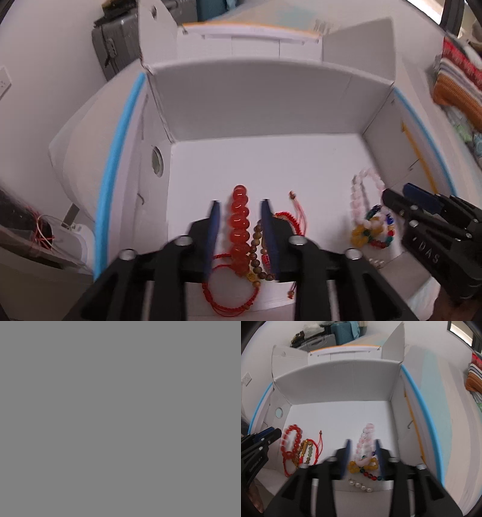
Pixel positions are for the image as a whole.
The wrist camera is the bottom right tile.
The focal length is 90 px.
What's the distance between point (319, 400) and the box @ (337, 384)?
a. 3.3 in
b. 2.3 in
a
Camera distance of the box @ (337, 384)?
a. 7.8 in
b. 12.2 in
a
Along the viewing direction, how far away is point (436, 403)?
a. 27.4 in
b. 10.2 in
c. 16.7 in
b
Let me check the distance from point (397, 401) to point (291, 423).
a. 33.9 in
b. 19.7 in
c. 11.5 in
c
the depth at point (397, 401)?
a. 7.6 in
b. 3.6 in
a
